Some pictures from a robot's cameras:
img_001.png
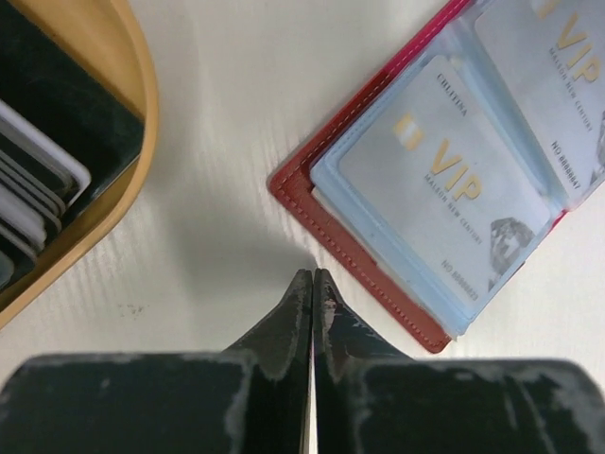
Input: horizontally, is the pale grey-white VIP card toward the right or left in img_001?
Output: right
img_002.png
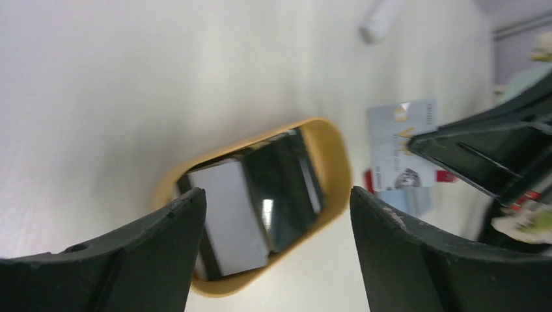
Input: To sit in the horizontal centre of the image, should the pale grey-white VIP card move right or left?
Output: left
